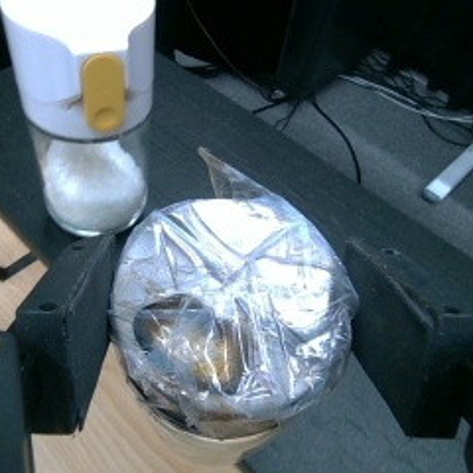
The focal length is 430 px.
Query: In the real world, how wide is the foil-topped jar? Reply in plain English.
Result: The foil-topped jar measures 50 mm across.
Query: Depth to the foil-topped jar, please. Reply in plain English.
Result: Seen from the camera, the foil-topped jar lies at a depth of 79 mm.
